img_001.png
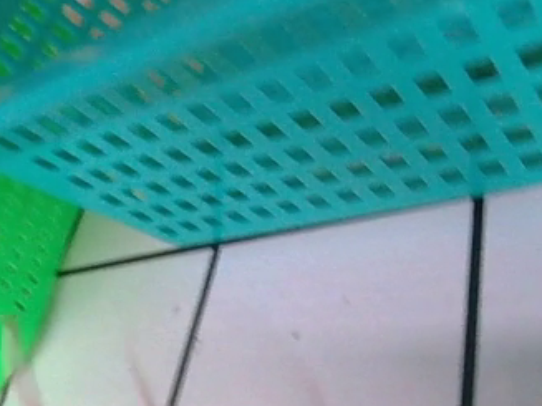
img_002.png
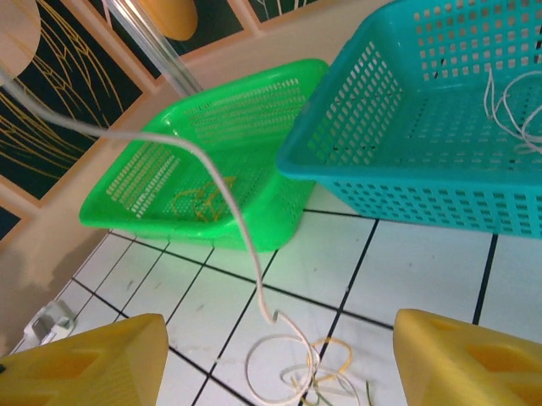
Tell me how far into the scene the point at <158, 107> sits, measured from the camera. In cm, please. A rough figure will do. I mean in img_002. 77 cm
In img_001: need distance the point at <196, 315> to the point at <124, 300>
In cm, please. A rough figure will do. 4 cm
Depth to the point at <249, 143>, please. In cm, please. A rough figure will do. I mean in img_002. 54 cm
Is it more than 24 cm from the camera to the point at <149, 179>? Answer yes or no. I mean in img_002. yes
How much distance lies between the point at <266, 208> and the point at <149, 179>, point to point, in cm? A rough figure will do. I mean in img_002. 35 cm
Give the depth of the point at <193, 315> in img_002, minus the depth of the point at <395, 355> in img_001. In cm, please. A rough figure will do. 20 cm
